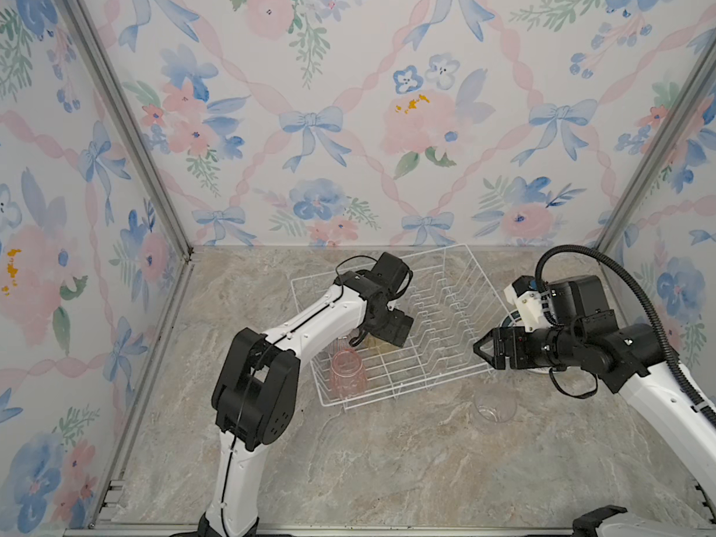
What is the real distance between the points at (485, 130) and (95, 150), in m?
0.830
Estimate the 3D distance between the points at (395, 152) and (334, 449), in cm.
68.3
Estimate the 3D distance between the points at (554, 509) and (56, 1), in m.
1.270
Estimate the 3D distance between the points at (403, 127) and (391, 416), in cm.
63.9
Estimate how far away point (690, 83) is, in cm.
88.5
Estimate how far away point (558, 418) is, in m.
0.918
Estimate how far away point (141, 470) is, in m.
0.855
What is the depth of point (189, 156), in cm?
104.2
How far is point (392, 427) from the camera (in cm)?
90.8
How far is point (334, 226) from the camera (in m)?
1.209
